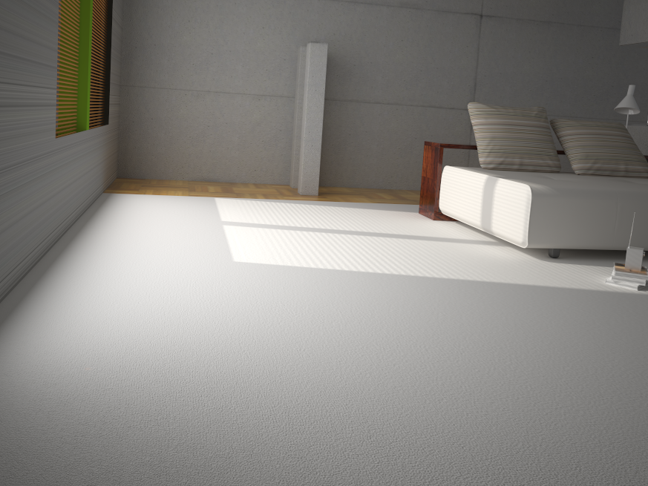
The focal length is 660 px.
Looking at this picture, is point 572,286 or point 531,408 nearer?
point 531,408

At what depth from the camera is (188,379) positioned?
227 centimetres

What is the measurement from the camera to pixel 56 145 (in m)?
3.93

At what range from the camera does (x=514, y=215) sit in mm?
4671

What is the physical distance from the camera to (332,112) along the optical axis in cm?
810

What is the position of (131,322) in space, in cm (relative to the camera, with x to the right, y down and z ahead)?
(-81, 33, 279)

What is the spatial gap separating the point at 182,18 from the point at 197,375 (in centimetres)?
618

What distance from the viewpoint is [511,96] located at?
855cm

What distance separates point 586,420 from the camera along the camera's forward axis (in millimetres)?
2176

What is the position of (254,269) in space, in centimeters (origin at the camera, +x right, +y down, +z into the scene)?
(-40, 15, 381)

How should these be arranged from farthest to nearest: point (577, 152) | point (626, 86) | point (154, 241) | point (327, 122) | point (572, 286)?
point (626, 86), point (327, 122), point (577, 152), point (154, 241), point (572, 286)

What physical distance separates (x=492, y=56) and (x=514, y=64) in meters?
0.32

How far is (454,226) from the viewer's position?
229 inches

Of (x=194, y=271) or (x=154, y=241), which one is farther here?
(x=154, y=241)

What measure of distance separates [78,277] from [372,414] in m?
1.96

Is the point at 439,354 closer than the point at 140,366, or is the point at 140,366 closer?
the point at 140,366

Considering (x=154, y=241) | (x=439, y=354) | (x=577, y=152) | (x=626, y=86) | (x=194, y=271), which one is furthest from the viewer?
(x=626, y=86)

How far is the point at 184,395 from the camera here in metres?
2.15

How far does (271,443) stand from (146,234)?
2.99 metres

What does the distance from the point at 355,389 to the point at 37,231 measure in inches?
85.8

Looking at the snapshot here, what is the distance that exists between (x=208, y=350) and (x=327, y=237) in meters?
2.47

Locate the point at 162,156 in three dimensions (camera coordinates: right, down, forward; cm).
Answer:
(-193, -104, 780)

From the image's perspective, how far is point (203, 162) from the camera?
7.91 meters
